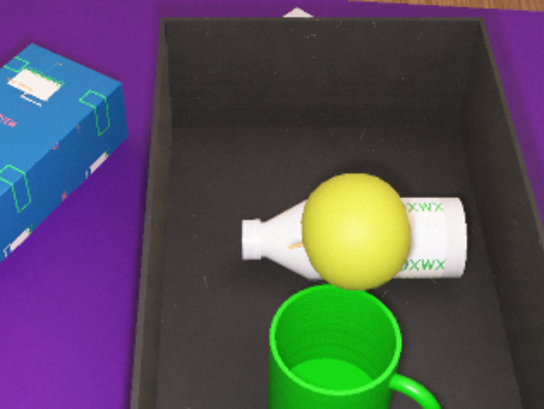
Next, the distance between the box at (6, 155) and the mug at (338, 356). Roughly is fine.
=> 29 cm
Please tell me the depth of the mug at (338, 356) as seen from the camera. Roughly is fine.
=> 73 cm
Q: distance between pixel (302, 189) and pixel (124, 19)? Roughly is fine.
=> 28 cm
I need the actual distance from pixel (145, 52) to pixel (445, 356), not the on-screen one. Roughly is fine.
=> 42 cm
